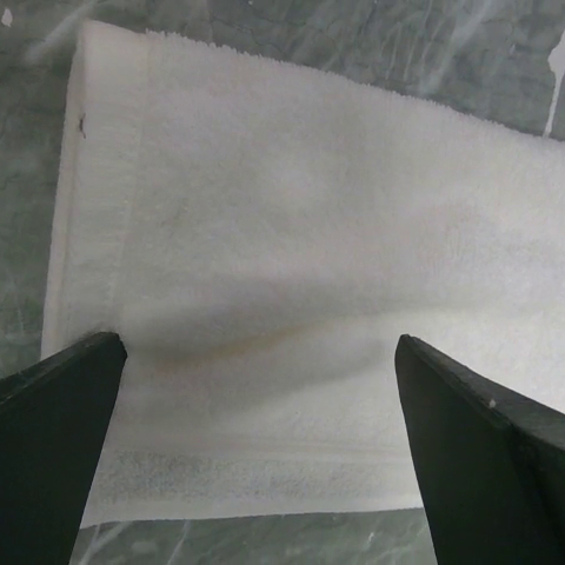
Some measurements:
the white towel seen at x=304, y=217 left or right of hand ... right
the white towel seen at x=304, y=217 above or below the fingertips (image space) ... above
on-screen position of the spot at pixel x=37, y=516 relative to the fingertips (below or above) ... below
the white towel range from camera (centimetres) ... 16.3
